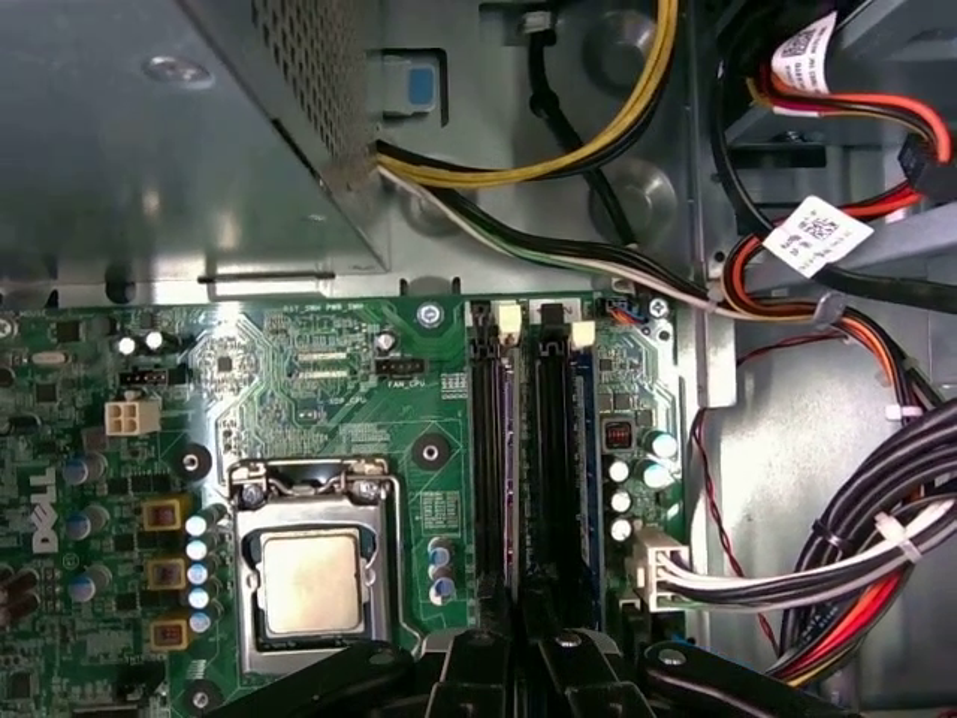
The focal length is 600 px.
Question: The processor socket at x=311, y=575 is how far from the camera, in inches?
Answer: 7.1 inches

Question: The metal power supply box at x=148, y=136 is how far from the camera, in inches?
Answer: 2.9 inches

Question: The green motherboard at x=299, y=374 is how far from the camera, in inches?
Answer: 7.3 inches

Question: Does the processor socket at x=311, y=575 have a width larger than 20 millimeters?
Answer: yes

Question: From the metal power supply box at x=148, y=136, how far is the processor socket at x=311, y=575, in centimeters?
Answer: 14.1 centimeters

